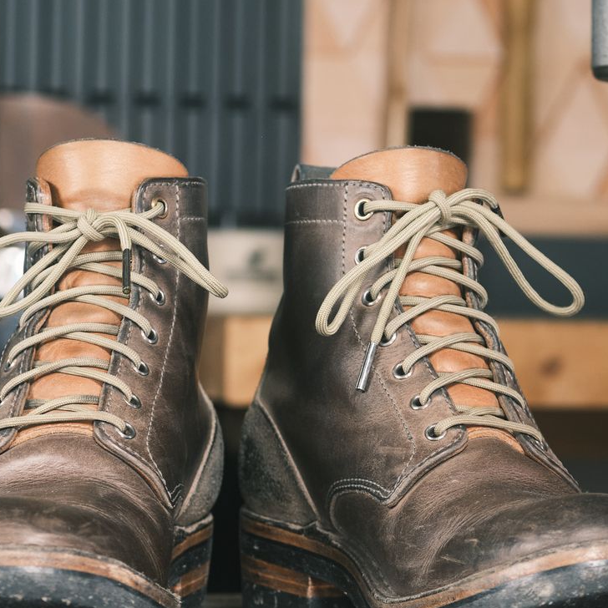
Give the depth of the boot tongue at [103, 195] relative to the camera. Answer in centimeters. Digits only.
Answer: 96.3
